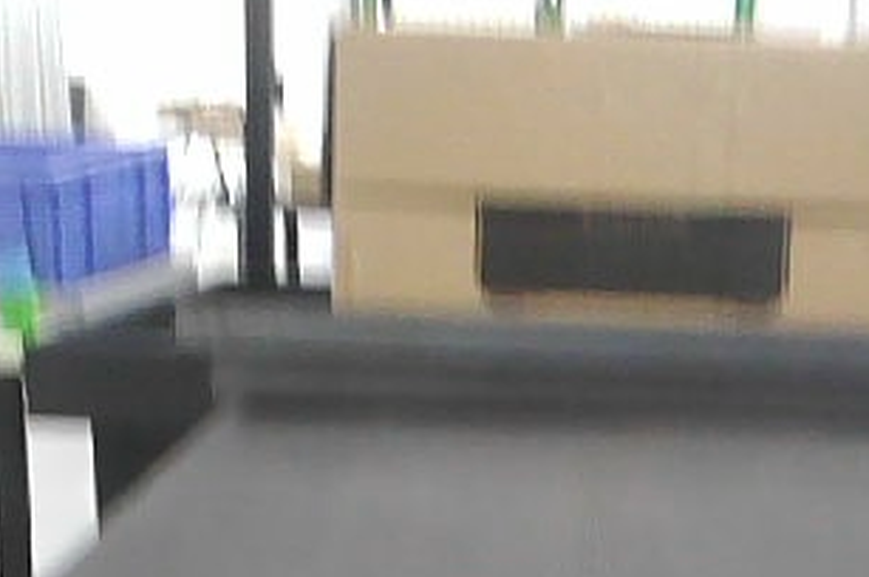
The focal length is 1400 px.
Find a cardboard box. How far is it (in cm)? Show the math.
Position in the image: (609, 176)
Opposite edges: (630, 321), (639, 36)
Size in pixels = √((639 - 630)² + (321 - 36)²) = 285 px
True size ≈ 21.9 cm
Distance = focal length × true size / size in pixels = 1400 × 21.9 / 285 = 107.6 cm
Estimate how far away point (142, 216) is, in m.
1.947
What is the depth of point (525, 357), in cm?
108.1
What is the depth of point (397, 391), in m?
1.103
